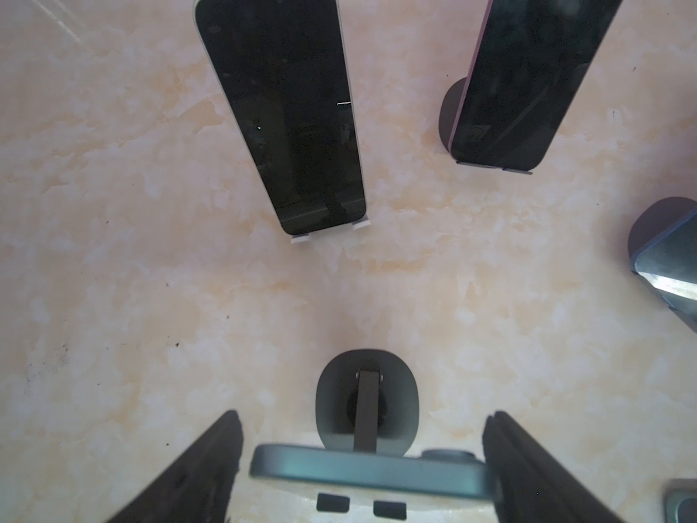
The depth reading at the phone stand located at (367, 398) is 21cm.
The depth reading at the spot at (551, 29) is 17cm.
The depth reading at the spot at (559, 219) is 24cm.
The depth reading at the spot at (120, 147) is 28cm.
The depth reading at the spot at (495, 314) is 24cm.
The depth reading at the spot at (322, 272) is 25cm.
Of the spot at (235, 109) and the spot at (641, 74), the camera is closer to the spot at (235, 109).
